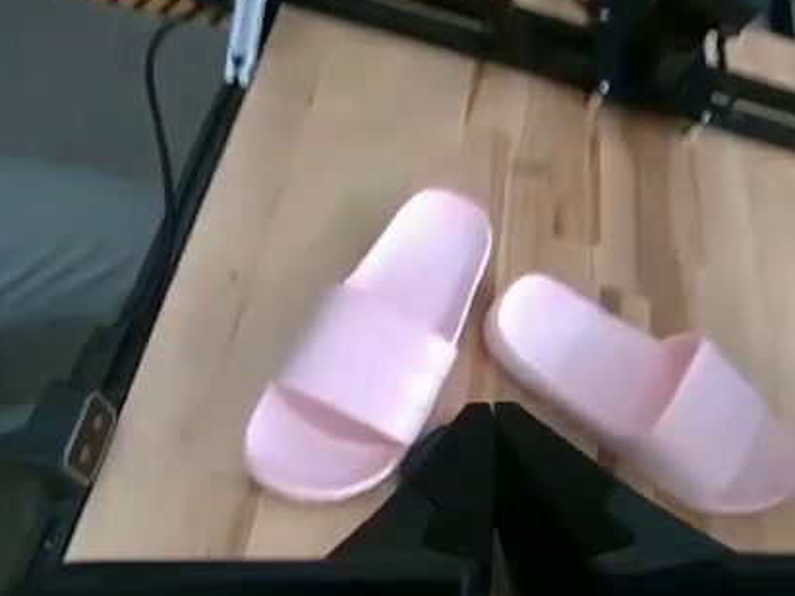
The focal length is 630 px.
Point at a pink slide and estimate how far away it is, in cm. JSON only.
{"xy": [343, 409], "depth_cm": 36.7}
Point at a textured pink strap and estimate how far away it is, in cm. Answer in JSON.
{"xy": [370, 364], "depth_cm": 37.3}
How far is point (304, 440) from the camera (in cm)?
38.0
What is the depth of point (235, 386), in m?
0.406
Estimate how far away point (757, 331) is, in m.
0.531
